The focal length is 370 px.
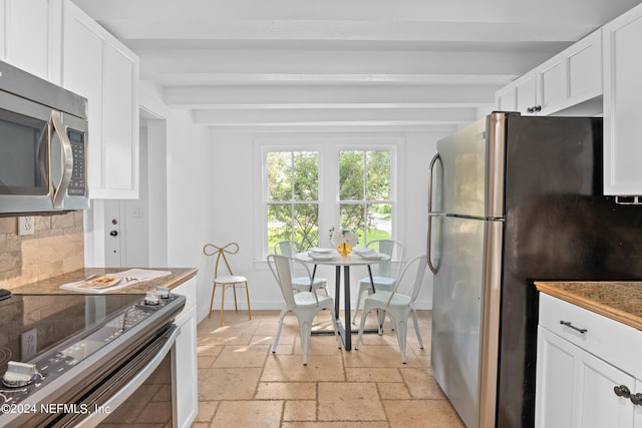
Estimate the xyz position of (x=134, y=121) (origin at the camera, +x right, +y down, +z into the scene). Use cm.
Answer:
(-108, -54, 214)

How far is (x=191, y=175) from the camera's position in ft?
12.9

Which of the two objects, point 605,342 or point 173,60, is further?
point 173,60

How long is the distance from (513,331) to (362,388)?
3.97 feet

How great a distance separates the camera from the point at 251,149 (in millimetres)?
4660

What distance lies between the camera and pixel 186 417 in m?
2.04

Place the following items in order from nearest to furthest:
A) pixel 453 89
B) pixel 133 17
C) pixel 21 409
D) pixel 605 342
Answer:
pixel 21 409 < pixel 605 342 < pixel 133 17 < pixel 453 89

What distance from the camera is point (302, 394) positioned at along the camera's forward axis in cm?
256

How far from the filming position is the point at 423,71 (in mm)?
2623

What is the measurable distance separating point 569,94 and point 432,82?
1046mm

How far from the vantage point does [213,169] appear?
466 centimetres

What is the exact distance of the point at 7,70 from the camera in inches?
46.1

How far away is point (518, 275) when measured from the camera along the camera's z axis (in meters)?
1.88

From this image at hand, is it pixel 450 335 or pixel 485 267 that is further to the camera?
pixel 450 335

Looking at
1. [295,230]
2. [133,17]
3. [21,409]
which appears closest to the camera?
[21,409]

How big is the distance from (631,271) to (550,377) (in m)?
0.72

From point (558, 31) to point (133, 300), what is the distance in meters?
2.51

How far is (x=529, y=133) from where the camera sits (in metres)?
1.86

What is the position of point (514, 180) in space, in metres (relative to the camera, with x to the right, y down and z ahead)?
(0.97, -0.17, 1.86)

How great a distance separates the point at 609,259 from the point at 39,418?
7.76ft

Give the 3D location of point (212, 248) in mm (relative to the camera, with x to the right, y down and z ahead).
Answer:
(-1371, 430, 4629)

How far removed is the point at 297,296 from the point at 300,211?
62.2 inches

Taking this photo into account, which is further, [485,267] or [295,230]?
[295,230]
